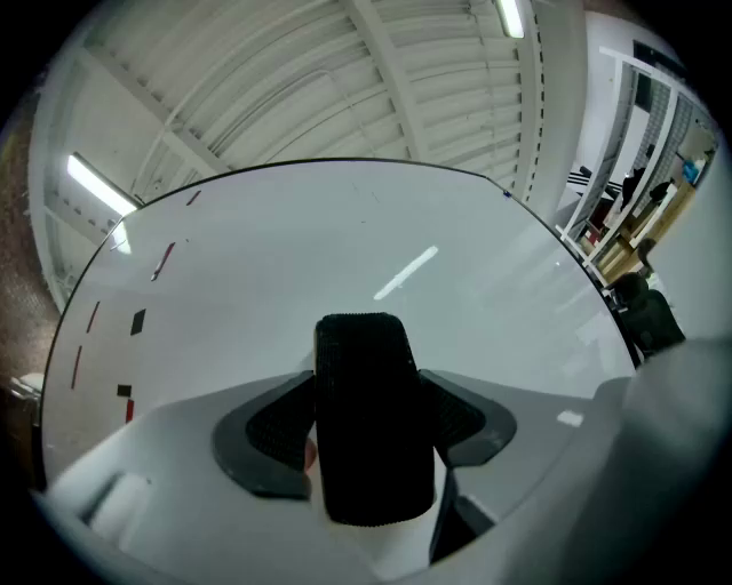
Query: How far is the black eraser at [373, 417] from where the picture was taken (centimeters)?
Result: 8.8
